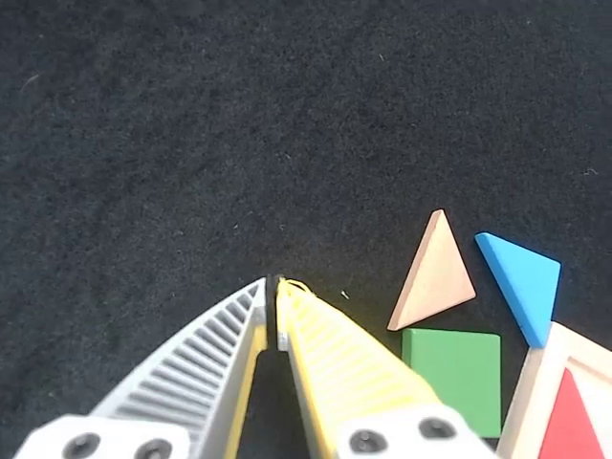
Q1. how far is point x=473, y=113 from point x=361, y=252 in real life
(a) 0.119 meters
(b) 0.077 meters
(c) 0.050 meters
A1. b

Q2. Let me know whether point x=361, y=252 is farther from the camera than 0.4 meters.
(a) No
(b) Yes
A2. a

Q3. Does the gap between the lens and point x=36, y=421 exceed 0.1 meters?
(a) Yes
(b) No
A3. a

